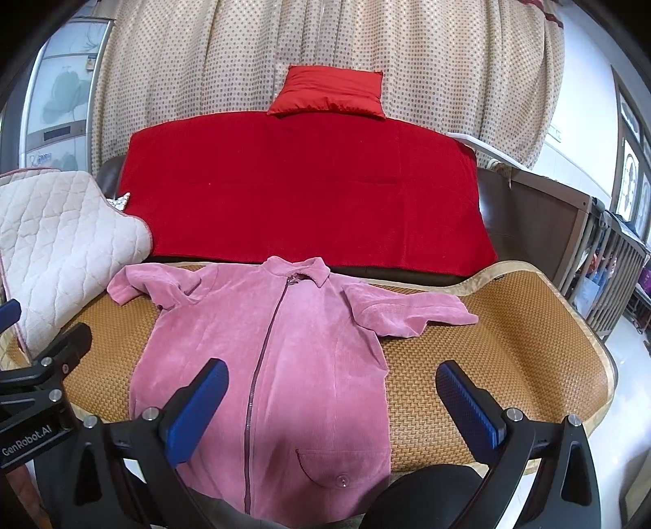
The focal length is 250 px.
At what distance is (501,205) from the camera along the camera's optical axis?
0.85 m

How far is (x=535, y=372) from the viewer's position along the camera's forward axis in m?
0.41

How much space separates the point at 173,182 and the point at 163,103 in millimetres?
597

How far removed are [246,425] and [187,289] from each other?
0.34 metres

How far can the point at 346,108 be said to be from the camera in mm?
729

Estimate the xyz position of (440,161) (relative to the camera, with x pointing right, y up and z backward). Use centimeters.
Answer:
(40.5, 45.1, -76.5)

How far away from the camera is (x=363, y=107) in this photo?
73.2cm

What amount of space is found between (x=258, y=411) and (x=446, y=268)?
0.69m

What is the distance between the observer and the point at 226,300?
518mm

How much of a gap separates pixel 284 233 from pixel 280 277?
0.19m

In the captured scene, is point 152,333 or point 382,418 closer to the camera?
point 382,418

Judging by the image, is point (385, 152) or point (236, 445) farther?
point (385, 152)

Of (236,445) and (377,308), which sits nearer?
(236,445)

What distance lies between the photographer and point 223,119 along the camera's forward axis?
743 millimetres

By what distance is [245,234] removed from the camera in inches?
28.84

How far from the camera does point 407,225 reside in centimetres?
73.6

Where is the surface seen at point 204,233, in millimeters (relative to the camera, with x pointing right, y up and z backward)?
(-399, 168, -718)
